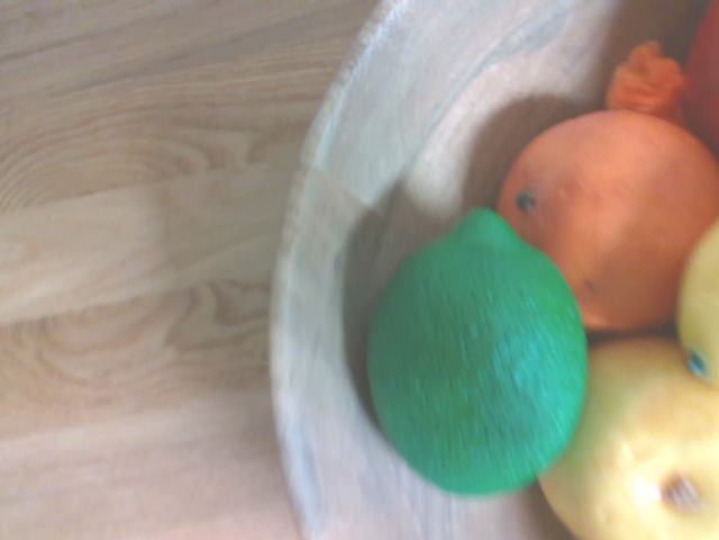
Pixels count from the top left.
> Give the depth of the green lemon seen at [478, 353] relative to the camera. Report lengths in inches.
7.6
> Distance between point [388, 41] and the orange fruit seen at [619, 214] please
Report lengths in inches.
3.5
> What is the distance between the camera and the orange fruit seen at [619, 214] (inches)?
8.4
> What's the as-the-crow-flies distance from the green lemon seen at [478, 353] to the basket seen at [319, 336] (inches)?
1.8
> Would you say the basket seen at [319, 336] sits under 10 inches away from the camera?
yes
> What is the distance between the camera and point [580, 221] (inches)?
8.5
> Given 4 inches, is point [707, 86] nearer the camera than that?
no
> Any idea how far point [403, 485] is from point [707, 86] (inches)?
6.4
